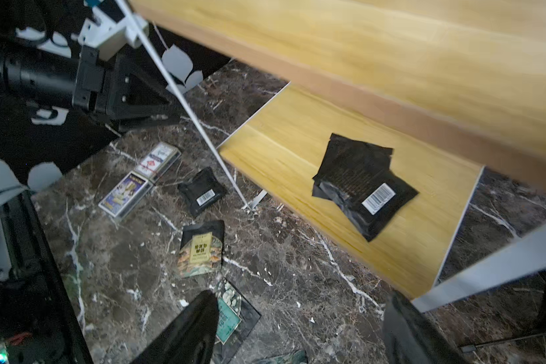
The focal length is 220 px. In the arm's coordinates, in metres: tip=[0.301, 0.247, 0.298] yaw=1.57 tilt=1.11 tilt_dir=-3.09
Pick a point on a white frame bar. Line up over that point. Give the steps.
White frame bar: pixel (515, 262)
Spot straight below the gripper: (316, 336)
Error right in the picture ≈ 0.088 m
Error up in the picture ≈ 0.010 m
Picture right, in the arm's axes = (cos(yaw), sin(yaw)) = (cos(1.57), sin(1.57)) = (0.001, 1.000)
Picture up, in the arm's axes = (-sin(yaw), cos(yaw)) = (-1.000, 0.001)
Move = error right × picture right + error up × picture up = 0.088 × (0.001, 1.000) + 0.010 × (-1.000, 0.001) = (-0.010, 0.088) m
Goal = tip + move = (0.301, 0.247) + (-0.010, 0.088) = (0.291, 0.335) m
Length of the move = √((-0.010)² + 0.088²) = 0.089 m
Lined up already (within 0.02 m)? 0.089 ≥ 0.02, so no
